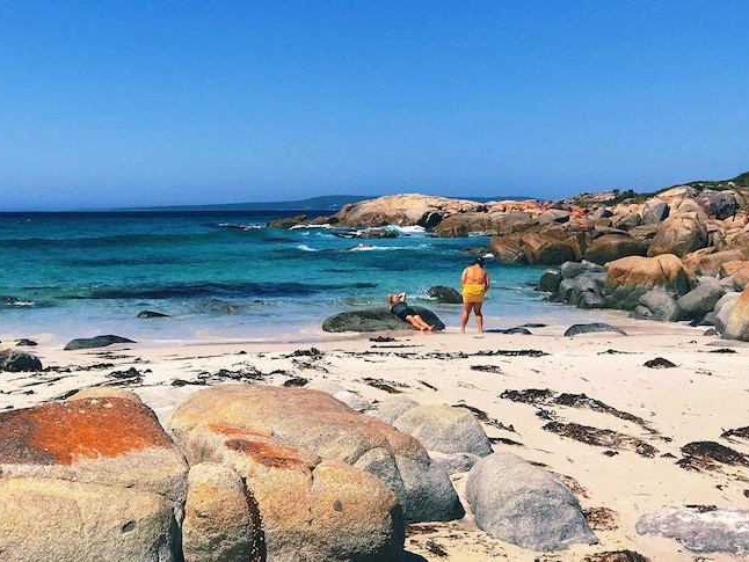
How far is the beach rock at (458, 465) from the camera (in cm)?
520.3
